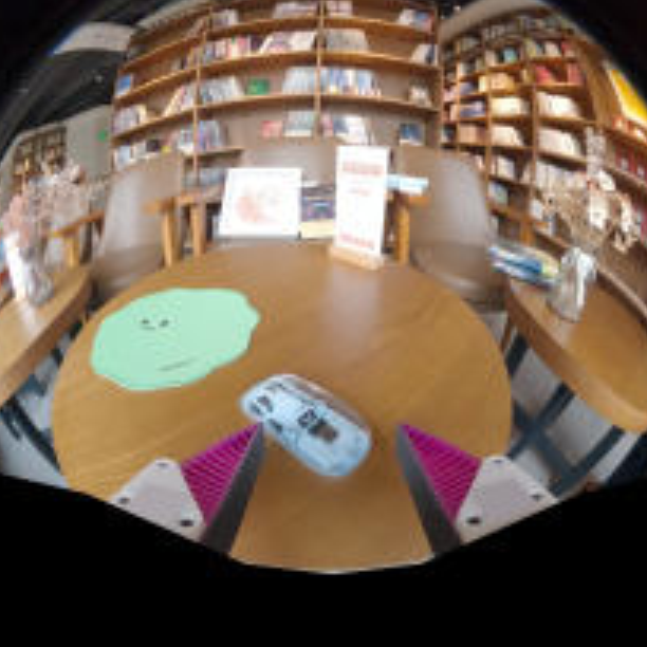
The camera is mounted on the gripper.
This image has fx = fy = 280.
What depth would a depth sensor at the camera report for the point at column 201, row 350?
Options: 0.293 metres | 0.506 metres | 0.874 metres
0.293 metres
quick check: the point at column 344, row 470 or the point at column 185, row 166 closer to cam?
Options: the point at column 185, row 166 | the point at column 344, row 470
the point at column 344, row 470
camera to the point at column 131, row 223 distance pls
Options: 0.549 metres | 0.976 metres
0.976 metres
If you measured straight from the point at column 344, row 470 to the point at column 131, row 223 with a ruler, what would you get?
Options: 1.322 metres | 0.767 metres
1.322 metres
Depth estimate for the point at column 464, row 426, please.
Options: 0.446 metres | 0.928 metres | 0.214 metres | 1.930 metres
0.214 metres
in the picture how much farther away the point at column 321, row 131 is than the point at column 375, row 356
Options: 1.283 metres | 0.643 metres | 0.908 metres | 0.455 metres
1.283 metres
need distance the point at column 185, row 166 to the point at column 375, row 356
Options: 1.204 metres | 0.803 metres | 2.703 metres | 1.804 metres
1.204 metres
